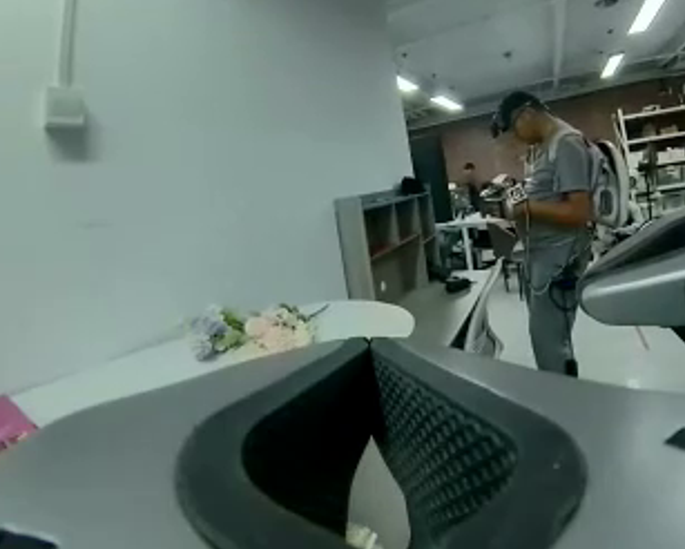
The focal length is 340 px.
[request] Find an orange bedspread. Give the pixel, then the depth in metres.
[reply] This photo doesn't show any orange bedspread.
[request] Need depth of the point at (567,7) from the camera. Report lengths in metres.
[reply] ~2.14 m
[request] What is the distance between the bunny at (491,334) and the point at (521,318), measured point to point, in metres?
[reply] I don't see the bunny anywhere in the frame.
[request] depth from camera for the point at (340,318)
Report lengths in metres.
[reply] ~0.85 m
